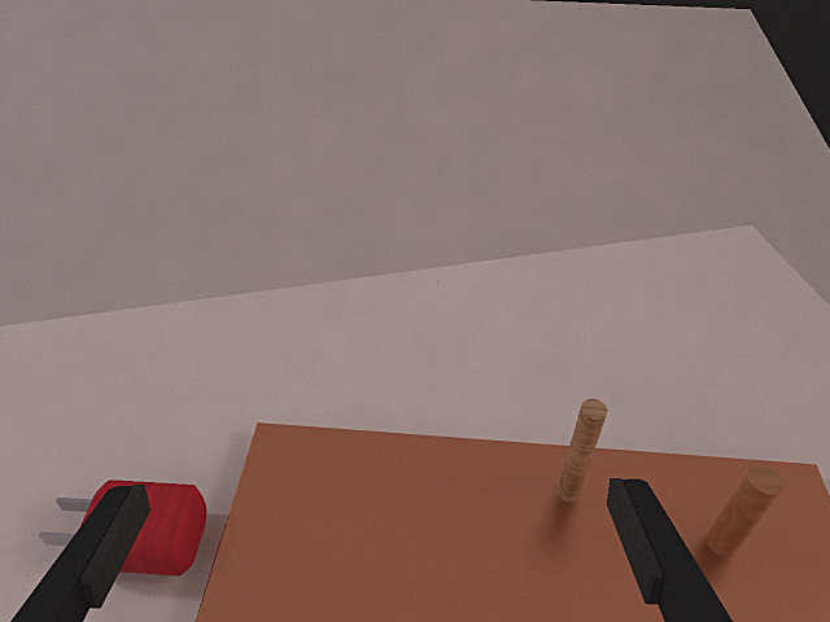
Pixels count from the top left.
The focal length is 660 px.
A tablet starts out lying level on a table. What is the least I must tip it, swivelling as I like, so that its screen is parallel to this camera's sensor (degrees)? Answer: 46 deg
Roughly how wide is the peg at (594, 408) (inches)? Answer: 0.3 inches
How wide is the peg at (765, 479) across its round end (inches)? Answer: 0.4 inches
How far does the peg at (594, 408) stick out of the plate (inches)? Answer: 1.9 inches
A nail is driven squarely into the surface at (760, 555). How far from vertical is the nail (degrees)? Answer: 0 deg
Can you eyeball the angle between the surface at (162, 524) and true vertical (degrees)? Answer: 87 deg
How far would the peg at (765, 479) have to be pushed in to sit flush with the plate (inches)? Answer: 1.5 inches
